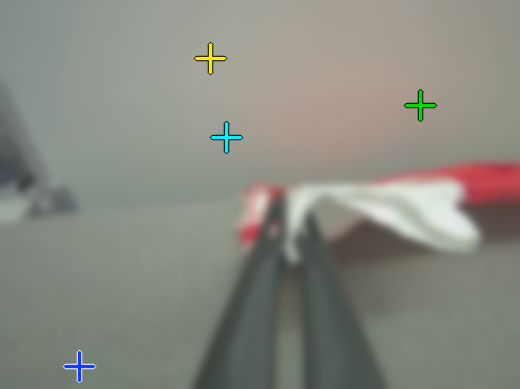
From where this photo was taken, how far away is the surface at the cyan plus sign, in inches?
19.4 inches.
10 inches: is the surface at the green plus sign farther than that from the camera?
Yes.
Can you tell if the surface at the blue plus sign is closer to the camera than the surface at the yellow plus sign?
Yes.
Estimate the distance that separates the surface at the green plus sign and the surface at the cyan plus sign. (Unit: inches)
14.5 inches.
